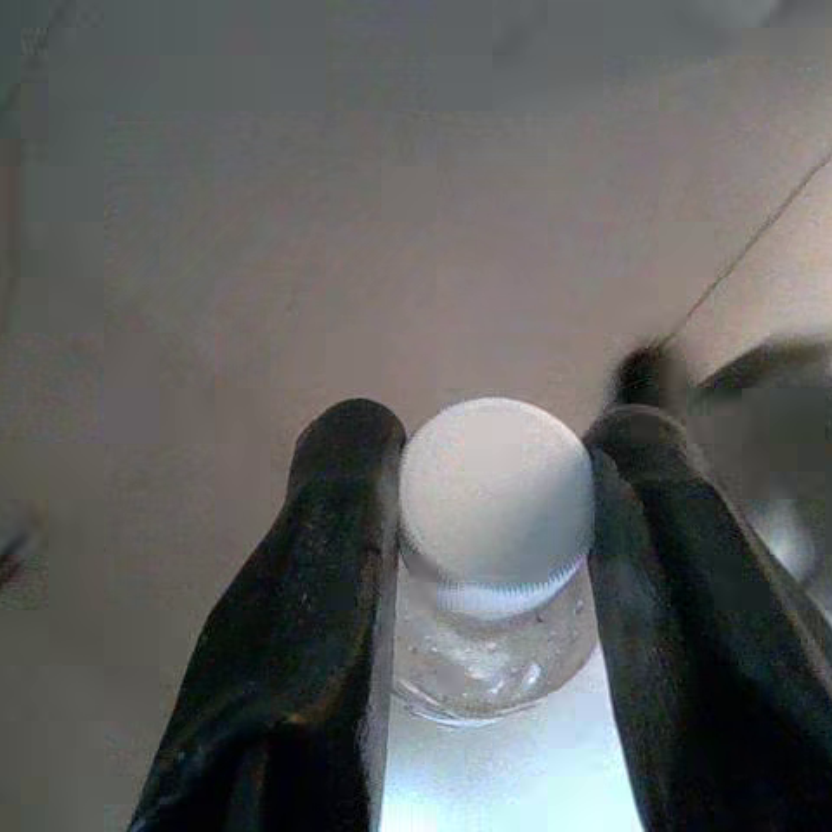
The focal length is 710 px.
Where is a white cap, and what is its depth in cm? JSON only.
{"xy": [496, 493], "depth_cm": 9.3}
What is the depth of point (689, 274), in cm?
60.1
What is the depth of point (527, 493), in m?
0.093
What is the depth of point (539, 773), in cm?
67.4
